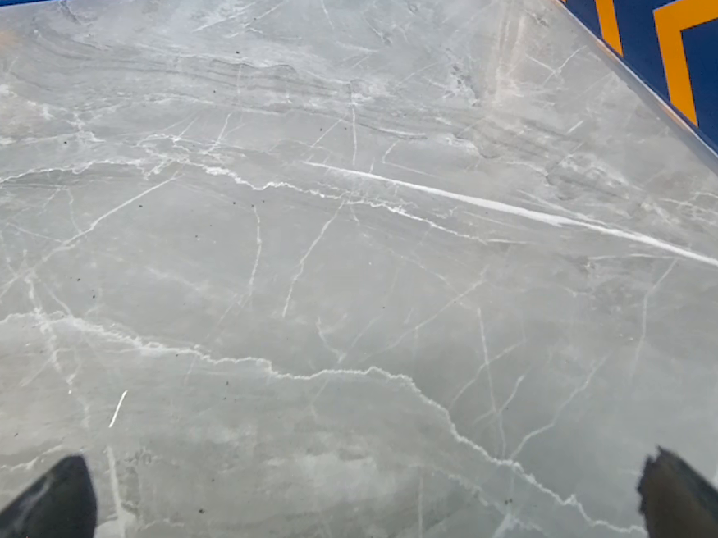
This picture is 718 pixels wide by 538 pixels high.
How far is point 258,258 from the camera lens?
23.8 cm

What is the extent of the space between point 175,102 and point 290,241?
120 mm

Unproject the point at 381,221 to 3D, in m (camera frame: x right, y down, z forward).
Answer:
(0.011, -0.022, 0.248)

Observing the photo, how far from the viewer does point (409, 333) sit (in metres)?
0.216

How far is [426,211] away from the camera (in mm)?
251

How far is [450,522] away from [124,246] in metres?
0.165

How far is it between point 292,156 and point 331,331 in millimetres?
97

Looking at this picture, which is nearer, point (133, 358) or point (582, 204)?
point (133, 358)

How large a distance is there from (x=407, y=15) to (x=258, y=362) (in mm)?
246

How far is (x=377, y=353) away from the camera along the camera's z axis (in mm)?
212

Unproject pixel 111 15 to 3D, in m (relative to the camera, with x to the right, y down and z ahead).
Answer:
(-0.168, -0.162, 0.357)

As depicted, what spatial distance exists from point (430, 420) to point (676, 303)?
0.110 metres

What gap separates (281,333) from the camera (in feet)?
0.713

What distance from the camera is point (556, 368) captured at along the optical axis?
0.207 meters

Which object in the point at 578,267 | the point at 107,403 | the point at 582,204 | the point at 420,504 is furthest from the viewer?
the point at 582,204

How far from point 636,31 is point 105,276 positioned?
0.373m

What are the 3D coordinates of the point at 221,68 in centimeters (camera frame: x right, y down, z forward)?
(-8.2, -11.4, 32.0)

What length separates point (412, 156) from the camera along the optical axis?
27.2 centimetres

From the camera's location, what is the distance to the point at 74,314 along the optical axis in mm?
224

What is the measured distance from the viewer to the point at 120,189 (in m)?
0.263

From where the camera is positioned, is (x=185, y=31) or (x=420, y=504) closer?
(x=420, y=504)

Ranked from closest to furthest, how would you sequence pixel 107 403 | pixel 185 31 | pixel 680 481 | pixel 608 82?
1. pixel 680 481
2. pixel 107 403
3. pixel 608 82
4. pixel 185 31

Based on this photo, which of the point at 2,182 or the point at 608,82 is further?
the point at 608,82
